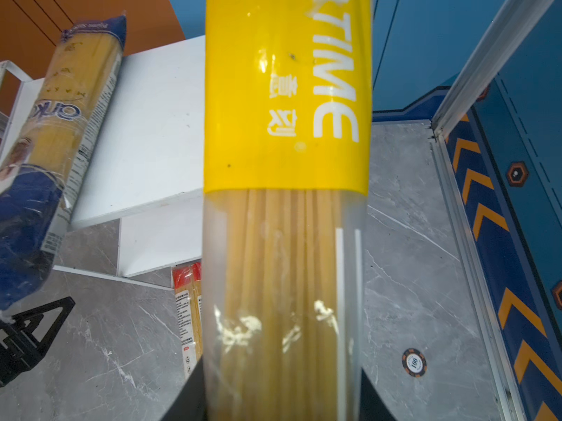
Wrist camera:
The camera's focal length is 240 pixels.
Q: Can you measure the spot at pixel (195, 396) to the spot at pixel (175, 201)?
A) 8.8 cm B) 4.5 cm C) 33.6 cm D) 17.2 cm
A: D)
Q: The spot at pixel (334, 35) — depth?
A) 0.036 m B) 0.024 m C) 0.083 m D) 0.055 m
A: C)
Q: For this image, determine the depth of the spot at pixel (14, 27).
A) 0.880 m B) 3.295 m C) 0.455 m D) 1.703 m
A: C)
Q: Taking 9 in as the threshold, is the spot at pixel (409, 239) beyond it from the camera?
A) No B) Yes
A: B)
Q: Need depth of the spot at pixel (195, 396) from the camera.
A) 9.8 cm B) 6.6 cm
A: B)
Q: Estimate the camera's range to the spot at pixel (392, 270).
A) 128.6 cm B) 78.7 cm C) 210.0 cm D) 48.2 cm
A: D)
